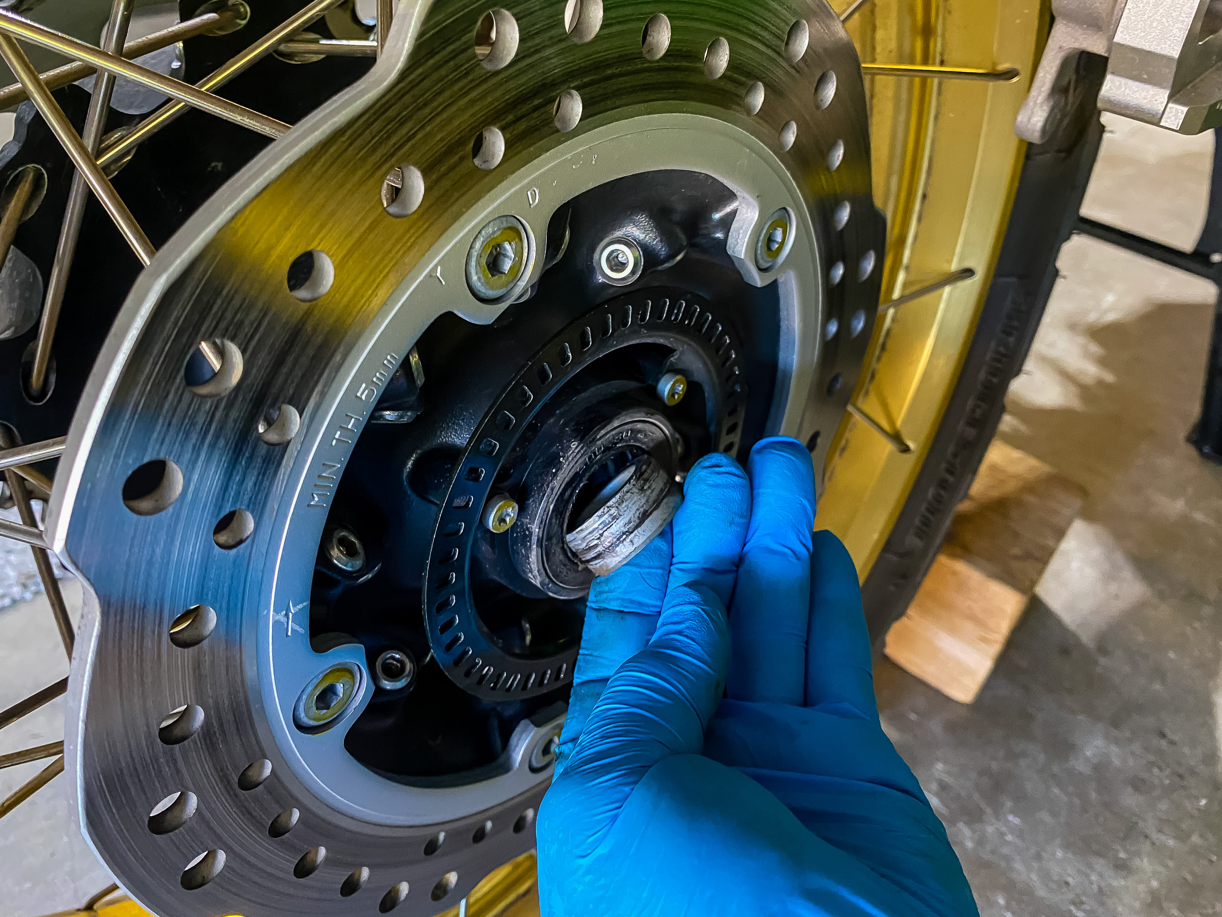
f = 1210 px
The wheel spoke at column 942, row 72 width? Answer in cm. 0.5 centimetres.
What distance is the tire from the camera at? Answer in cm. 64.7 centimetres.
Need the farther of the wooden block and the wheel spoke at column 942, row 72 from the camera. The wooden block.
